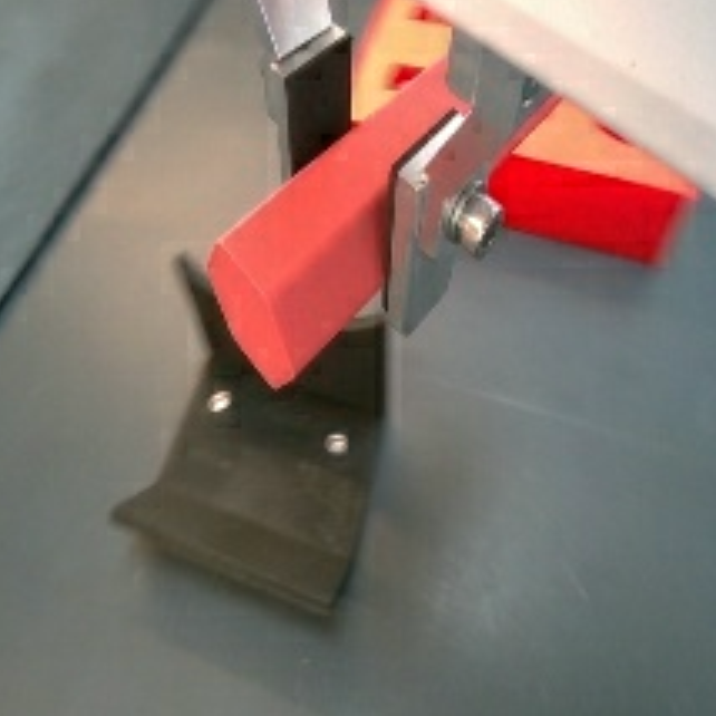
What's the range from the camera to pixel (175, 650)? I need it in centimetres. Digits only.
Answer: 26.7
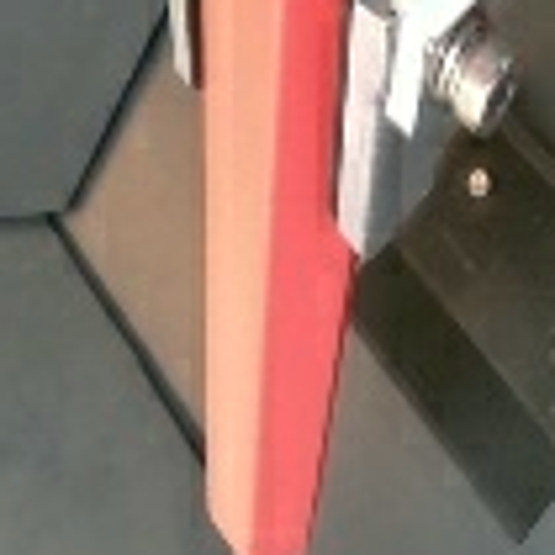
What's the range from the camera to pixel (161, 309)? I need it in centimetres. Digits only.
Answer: 49.5
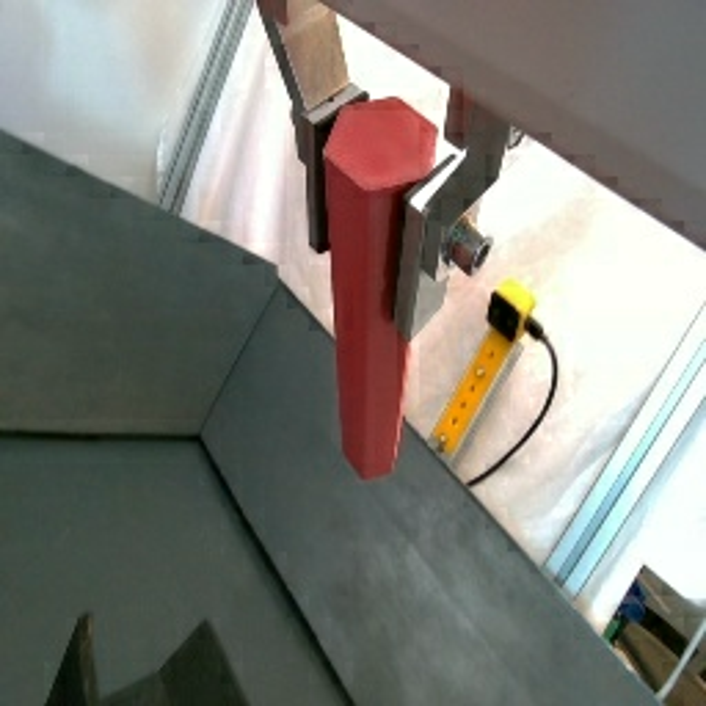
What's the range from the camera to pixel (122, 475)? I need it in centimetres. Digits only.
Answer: 42.5
